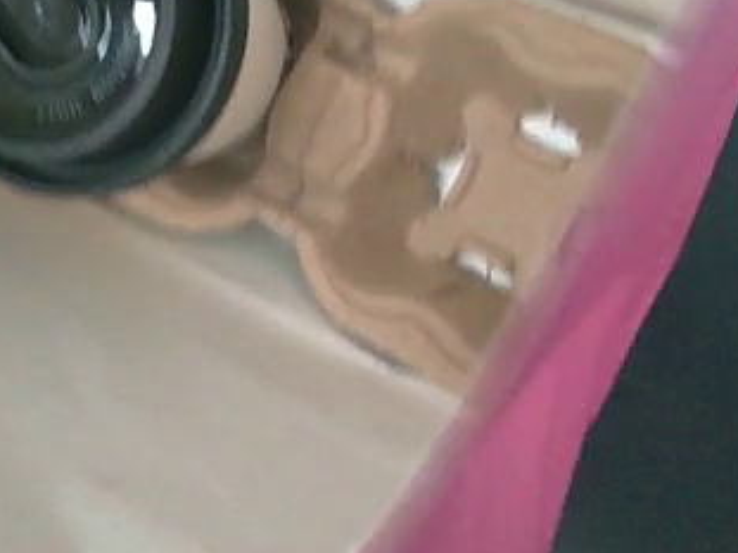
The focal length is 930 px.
I want to know how far point column 60, row 295 is from the camera. Use cm. Round it. Just the number. 32
Which is closer to the camera if you compare point column 67, row 41 and point column 549, row 36? point column 67, row 41
how about point column 727, row 255, is it farther than 50 centimeters from the camera no
Estimate the distance from the camera to point column 17, row 186. Use cm. Round it. Just the number. 23
Point column 103, row 404 or point column 174, row 17: which one is nearer the camera? point column 174, row 17
Distance of point column 103, row 404 relative to point column 549, row 36 (cm)? Round it. Just the number. 18
Measure point column 67, row 41 to point column 174, row 17, straight line. Use cm. Round it. Just the number. 3
